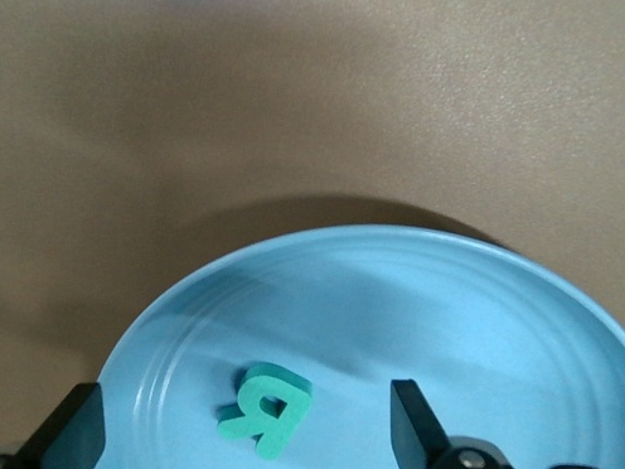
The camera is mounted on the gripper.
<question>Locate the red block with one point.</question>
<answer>There isn't a red block in this view.</answer>
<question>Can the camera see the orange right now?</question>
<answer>no</answer>
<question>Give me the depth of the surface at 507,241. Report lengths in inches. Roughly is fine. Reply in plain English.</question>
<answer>That's 6 inches.</answer>
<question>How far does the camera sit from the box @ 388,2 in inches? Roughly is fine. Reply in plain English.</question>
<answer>I'd need a view that shows the box, and this one doesn't.</answer>
